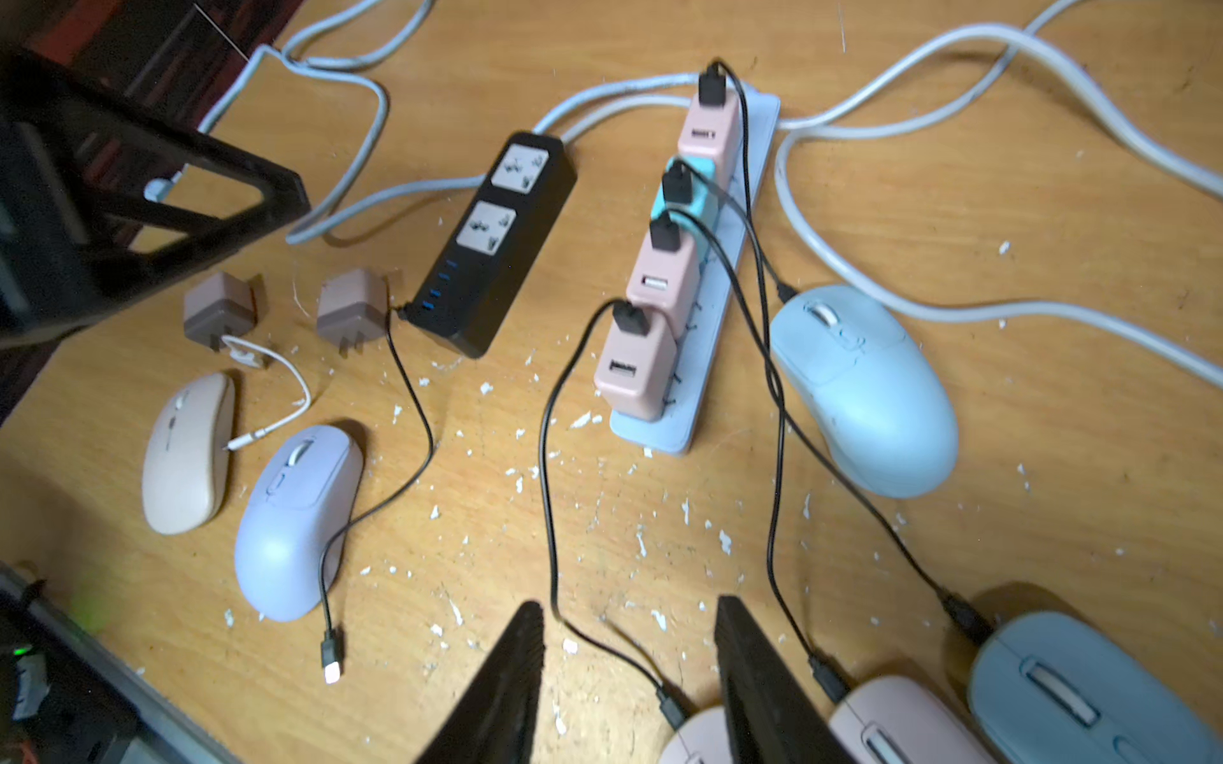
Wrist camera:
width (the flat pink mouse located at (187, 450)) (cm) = 5.8
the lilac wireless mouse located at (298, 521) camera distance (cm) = 25.2
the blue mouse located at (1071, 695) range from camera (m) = 0.157
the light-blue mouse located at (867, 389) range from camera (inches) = 8.0
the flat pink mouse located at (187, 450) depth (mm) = 299
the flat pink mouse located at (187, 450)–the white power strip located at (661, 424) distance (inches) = 13.2
